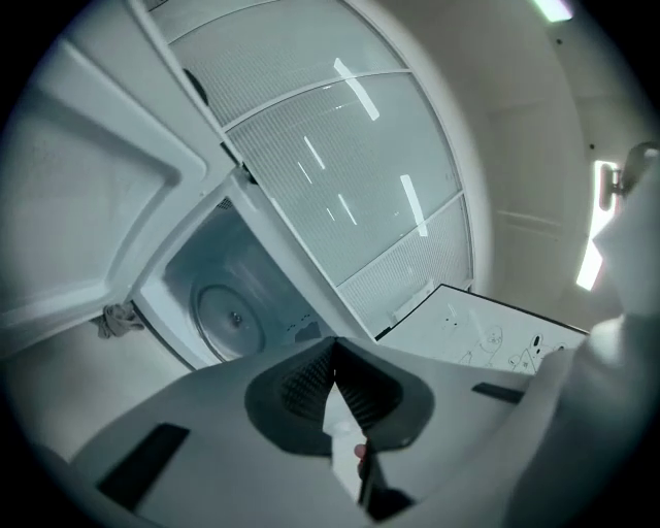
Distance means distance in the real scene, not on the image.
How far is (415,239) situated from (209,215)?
46.01 inches

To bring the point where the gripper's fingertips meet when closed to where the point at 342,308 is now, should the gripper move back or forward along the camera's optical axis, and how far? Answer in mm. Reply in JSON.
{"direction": "forward", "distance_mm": 67}

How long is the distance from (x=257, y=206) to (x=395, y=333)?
1183 mm

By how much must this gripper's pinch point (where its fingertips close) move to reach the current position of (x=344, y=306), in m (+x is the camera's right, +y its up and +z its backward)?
(0.008, 0.002, -0.067)

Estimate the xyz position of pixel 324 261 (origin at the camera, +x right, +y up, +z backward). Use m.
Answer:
(-0.042, 0.009, -0.888)

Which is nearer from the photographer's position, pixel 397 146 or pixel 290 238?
pixel 290 238

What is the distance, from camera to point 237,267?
1.193 ft

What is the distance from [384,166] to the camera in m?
0.818

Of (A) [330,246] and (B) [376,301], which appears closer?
(A) [330,246]

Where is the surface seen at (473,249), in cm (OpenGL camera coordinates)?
(145.2, 14.3, -126.0)

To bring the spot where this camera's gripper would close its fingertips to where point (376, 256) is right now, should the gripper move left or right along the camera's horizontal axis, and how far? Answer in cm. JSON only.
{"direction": "right", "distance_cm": 28.6}

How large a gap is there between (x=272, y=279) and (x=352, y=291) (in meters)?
0.690

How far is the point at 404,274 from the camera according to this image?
110.2cm

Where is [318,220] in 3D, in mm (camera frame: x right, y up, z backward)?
(-72, 229, -810)

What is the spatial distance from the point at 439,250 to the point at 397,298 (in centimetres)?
54.8

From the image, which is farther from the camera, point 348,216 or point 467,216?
point 467,216

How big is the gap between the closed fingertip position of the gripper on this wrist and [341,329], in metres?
0.080

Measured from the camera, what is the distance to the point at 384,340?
103.1 centimetres

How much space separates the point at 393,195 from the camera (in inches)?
35.07

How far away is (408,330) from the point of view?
97.0cm

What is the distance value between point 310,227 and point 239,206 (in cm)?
69.3

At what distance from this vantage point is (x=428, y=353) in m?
0.735

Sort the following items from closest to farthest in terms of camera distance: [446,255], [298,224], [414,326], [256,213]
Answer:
[256,213], [298,224], [414,326], [446,255]

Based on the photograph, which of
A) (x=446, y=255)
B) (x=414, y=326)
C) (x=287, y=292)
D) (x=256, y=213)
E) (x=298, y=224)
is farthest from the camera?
(x=446, y=255)

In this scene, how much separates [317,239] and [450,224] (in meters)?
1.127

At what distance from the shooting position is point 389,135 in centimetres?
76.3

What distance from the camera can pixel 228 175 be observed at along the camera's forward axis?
112 mm
